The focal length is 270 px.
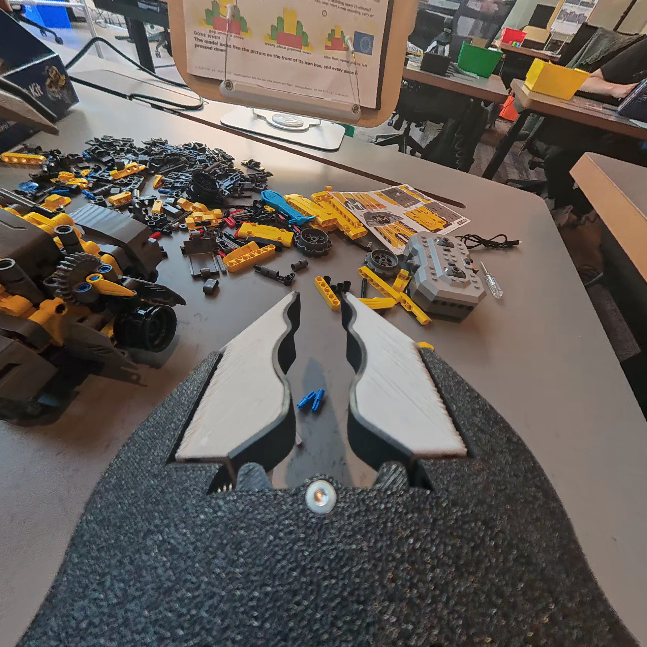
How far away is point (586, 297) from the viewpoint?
32.8 cm

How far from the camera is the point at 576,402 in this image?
225 mm

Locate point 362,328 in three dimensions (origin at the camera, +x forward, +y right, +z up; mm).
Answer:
(107, 15, -2)

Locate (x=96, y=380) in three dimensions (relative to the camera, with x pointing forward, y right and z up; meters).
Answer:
(0.175, -0.146, -0.037)

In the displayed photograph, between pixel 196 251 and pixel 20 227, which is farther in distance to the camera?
pixel 196 251

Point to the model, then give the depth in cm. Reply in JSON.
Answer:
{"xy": [70, 280], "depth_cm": 13.8}

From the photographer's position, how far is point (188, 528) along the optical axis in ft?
0.155

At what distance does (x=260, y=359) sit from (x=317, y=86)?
1.624 feet

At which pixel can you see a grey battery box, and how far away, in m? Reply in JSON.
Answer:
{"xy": [444, 273], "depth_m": 0.250}

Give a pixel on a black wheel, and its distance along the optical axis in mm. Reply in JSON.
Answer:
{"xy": [147, 327], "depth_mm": 158}

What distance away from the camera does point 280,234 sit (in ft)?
0.973

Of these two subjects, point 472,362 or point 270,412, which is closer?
point 270,412

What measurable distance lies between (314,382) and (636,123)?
1.857m

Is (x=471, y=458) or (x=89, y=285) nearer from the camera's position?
(x=471, y=458)

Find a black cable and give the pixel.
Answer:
(490,241)

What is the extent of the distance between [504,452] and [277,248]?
0.265 metres

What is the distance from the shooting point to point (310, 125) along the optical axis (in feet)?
1.824

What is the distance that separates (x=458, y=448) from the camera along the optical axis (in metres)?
0.065

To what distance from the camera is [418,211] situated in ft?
1.317

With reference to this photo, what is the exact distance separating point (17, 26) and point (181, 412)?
582 mm

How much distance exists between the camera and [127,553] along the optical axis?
0.145 ft

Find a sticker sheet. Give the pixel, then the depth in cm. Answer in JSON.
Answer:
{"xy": [402, 213], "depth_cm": 38.7}

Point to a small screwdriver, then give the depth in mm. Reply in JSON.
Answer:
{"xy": [492, 280], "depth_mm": 309}
